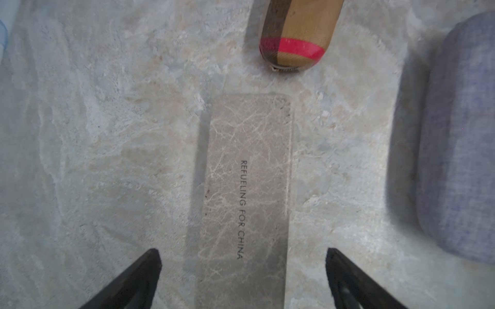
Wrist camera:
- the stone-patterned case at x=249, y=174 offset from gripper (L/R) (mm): right 4
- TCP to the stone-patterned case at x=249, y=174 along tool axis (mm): 48
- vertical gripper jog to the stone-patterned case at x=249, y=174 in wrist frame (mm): up 19
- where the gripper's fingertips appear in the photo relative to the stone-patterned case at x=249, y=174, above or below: below
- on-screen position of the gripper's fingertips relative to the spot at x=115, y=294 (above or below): above
